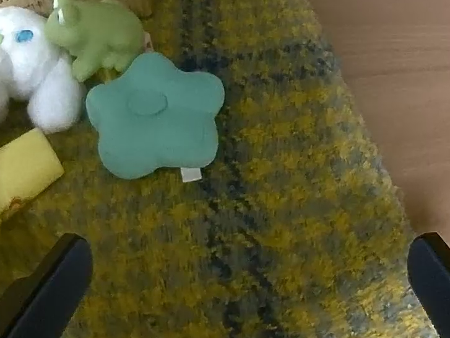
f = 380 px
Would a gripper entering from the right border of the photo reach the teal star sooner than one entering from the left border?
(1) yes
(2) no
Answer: (2)
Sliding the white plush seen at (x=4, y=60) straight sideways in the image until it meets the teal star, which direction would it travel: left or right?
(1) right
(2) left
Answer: (1)
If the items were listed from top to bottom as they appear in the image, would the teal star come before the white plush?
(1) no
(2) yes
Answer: (1)
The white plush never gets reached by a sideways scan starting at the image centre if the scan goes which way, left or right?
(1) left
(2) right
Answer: (2)
